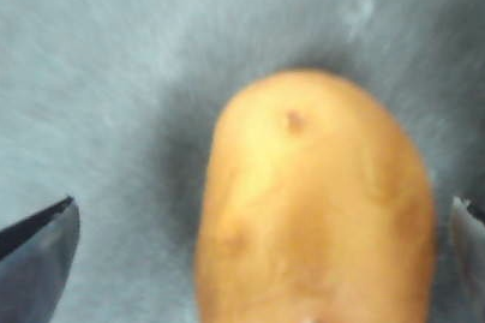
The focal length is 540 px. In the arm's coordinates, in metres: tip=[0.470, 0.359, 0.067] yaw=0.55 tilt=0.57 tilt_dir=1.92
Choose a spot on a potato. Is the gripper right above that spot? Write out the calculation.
Potato: pixel (313, 223)
Where the gripper would land: (274, 212)
Error right in the image ≈ 0.008 m
Error up in the image ≈ -0.002 m
Image right, in the arm's axes = (cos(yaw), sin(yaw)) = (cos(0.55), sin(0.55)) = (0.853, 0.523)
Image up, in the arm's axes = (-sin(yaw), cos(yaw)) = (-0.523, 0.853)
Move = error right * image right + error up * image up = 0.008 * (0.853, 0.523) + (-0.002) * (-0.523, 0.853) = (0.008, 0.002) m
Goal = tip + move = (0.470, 0.359) + (0.008, 0.002) = (0.478, 0.361) m
Distance to move = sqrt(0.008^2 + 0.002^2) = 0.008 m
Lined up (within 0.02 m)? 0.008 < 0.02, so yes
